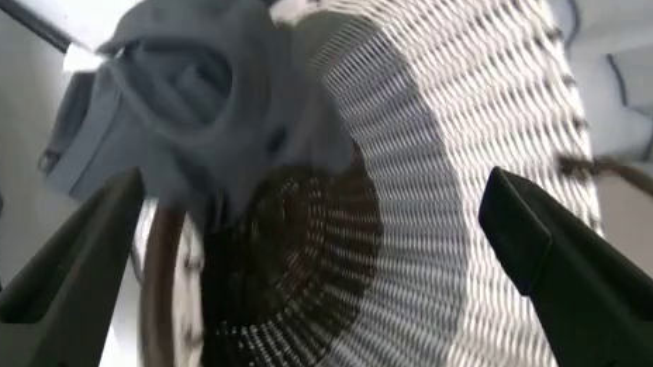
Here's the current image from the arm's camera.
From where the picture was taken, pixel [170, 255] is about 18.5 centimetres away.
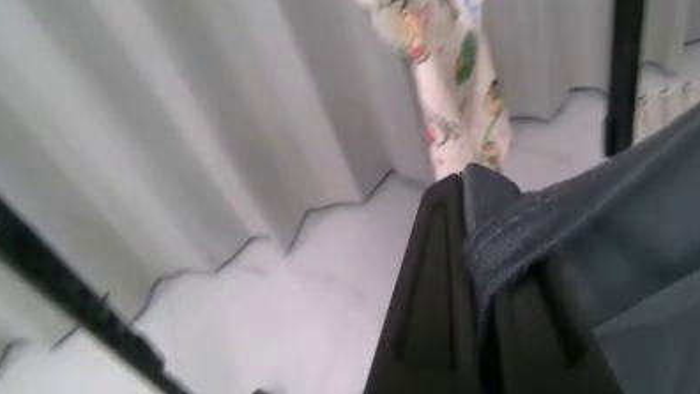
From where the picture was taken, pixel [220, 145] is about 131.0 centimetres away.
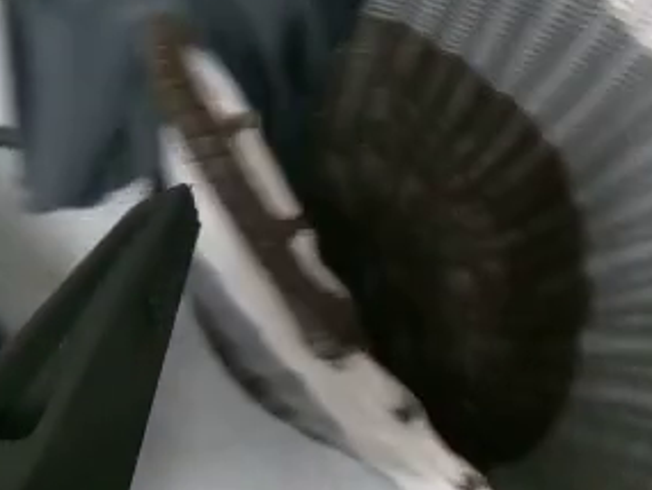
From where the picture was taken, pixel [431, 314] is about 73.0 centimetres away.
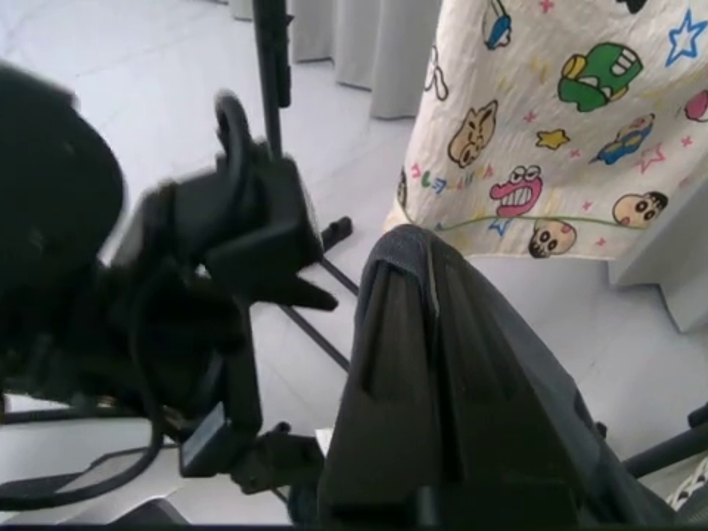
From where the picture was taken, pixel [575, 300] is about 112.6 centimetres away.
